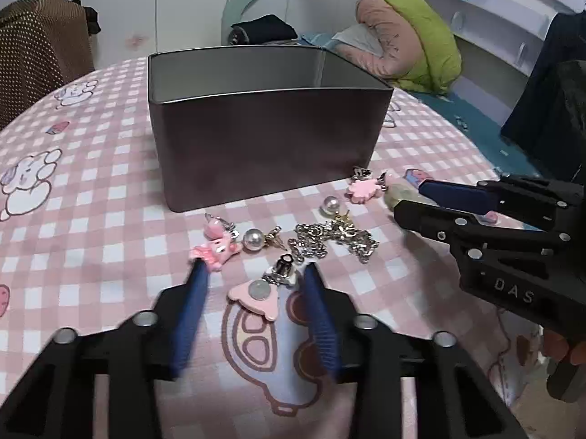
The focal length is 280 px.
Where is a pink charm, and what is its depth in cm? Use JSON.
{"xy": [256, 296], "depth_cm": 11.7}
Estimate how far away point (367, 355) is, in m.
0.06
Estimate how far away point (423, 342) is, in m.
0.07
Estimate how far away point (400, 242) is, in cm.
14.8
